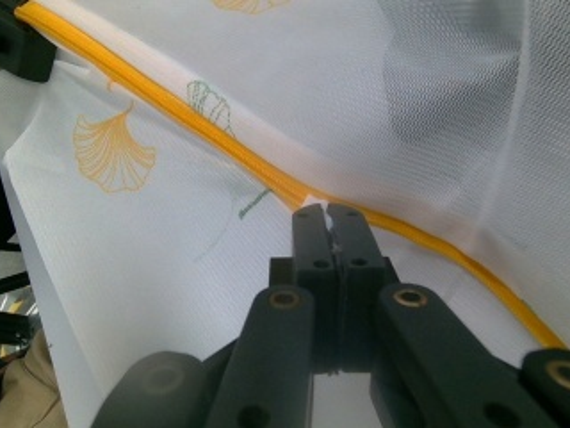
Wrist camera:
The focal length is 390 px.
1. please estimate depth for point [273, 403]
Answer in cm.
Around 5.0 cm.
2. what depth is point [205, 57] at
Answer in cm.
16.5 cm from the camera.
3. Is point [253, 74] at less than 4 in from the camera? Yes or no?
No.
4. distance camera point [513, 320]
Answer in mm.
Approximately 116 mm.
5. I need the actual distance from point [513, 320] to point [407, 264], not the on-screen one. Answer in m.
Approximately 0.035 m.
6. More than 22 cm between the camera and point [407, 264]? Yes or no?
No.
